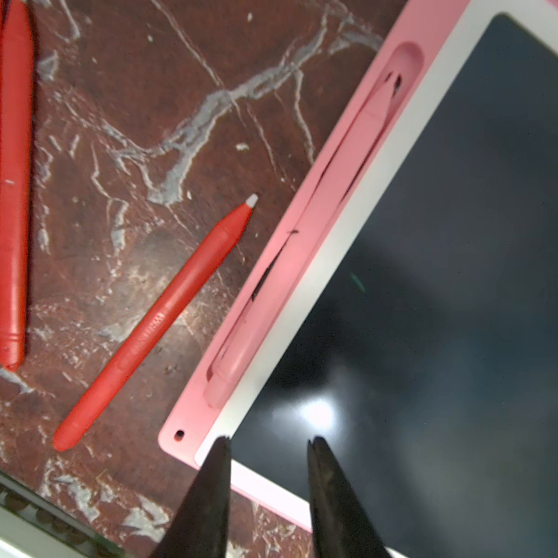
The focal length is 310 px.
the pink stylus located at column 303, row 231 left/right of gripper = right
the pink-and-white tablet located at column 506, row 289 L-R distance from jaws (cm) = right by 8
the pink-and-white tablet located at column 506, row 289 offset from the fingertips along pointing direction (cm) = 3
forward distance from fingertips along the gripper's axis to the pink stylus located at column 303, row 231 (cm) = 4
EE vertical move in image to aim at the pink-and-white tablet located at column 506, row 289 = up
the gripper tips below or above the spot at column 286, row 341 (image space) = below
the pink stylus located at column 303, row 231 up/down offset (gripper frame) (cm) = up by 5
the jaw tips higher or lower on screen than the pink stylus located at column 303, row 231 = lower
